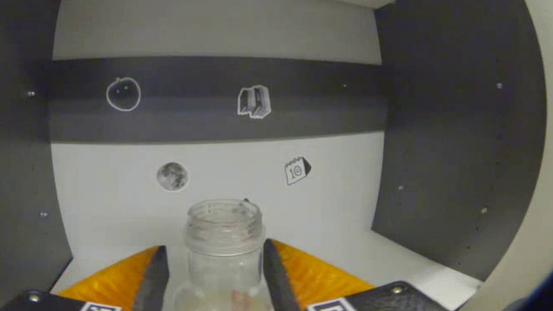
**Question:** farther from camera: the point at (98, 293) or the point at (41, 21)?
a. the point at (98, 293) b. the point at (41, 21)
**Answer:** b. the point at (41, 21)

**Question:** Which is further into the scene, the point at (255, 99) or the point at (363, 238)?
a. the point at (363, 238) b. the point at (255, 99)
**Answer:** a. the point at (363, 238)

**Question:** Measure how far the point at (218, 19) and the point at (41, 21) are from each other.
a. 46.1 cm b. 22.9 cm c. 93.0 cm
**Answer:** b. 22.9 cm

